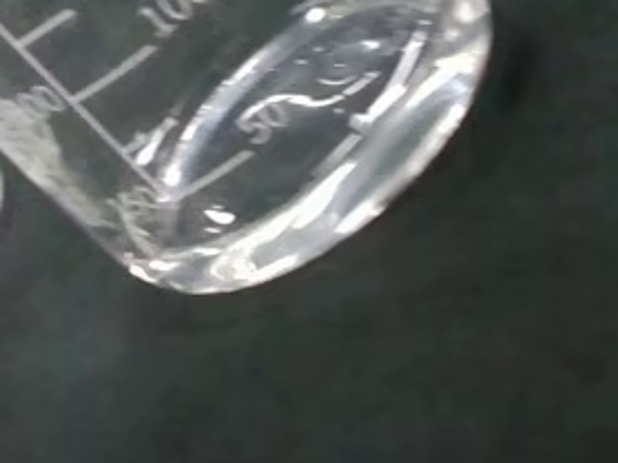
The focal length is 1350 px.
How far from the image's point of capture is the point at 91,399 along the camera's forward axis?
0.590 ft

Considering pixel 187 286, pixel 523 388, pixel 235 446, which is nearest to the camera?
pixel 523 388

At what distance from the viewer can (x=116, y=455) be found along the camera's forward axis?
0.167 metres

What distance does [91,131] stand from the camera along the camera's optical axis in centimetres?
16.0

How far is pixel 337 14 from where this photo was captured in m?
0.164

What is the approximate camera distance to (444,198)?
0.160m

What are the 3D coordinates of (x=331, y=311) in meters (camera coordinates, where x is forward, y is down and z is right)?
(0.159, 0.009, 0.003)

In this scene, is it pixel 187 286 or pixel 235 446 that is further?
pixel 187 286

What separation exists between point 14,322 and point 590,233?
0.342 ft

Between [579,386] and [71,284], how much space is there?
0.333 feet

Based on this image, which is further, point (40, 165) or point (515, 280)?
point (40, 165)

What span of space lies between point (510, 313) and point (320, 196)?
35 millimetres

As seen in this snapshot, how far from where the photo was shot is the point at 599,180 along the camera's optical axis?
14.5 centimetres

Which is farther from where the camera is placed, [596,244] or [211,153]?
[211,153]

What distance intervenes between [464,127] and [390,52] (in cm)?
1.3

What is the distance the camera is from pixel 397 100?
6.60 inches

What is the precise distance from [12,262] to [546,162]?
108 mm

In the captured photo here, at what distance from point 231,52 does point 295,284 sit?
30mm

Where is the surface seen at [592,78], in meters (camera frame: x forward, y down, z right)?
(0.158, -0.018, 0.033)

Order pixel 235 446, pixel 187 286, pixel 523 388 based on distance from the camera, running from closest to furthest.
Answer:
pixel 523 388
pixel 235 446
pixel 187 286

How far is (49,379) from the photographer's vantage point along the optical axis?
7.52 inches

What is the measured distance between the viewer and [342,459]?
140 millimetres

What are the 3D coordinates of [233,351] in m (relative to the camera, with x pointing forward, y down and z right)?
(0.166, 0.015, -0.009)
